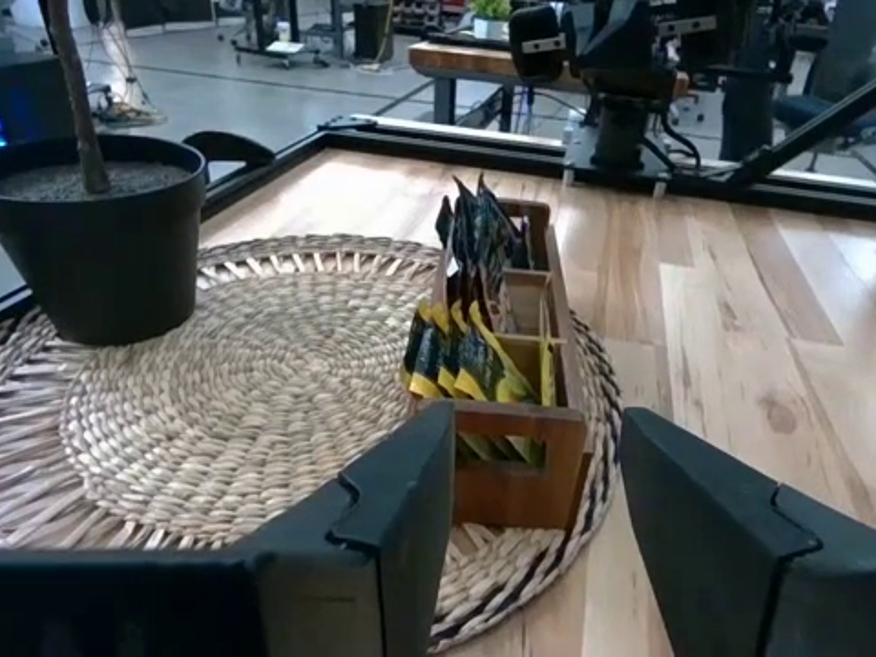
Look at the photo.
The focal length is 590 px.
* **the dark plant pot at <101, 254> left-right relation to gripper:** left
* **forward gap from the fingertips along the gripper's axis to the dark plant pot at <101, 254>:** 212 mm
